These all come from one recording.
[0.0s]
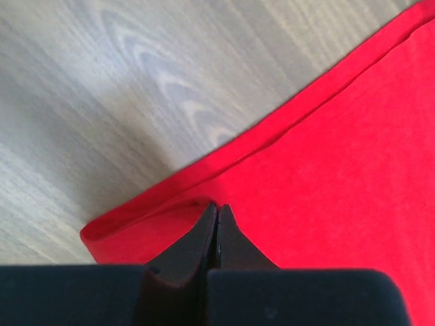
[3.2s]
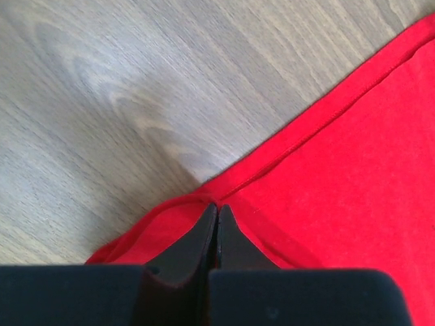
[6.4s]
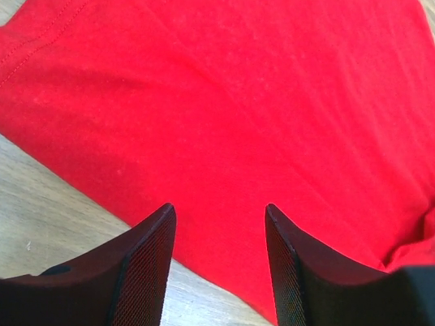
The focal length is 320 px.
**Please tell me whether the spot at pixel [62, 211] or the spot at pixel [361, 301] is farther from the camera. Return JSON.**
{"answer": "spot at pixel [62, 211]"}

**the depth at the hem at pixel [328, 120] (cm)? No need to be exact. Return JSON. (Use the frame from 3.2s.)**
{"answer_cm": 21}

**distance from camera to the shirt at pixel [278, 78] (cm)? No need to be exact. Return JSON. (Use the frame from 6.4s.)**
{"answer_cm": 26}

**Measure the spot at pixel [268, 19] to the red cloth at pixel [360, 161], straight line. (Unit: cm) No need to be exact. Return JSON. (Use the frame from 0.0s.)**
{"answer_cm": 12}

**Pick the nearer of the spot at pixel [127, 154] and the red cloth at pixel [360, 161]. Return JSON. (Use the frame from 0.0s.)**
{"answer": "spot at pixel [127, 154]"}

